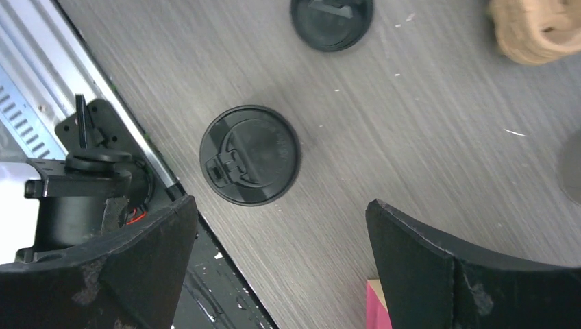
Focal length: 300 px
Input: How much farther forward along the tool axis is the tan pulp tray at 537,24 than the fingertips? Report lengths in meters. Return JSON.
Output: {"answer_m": 0.193}
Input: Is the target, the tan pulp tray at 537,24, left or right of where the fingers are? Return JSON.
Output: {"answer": "right"}
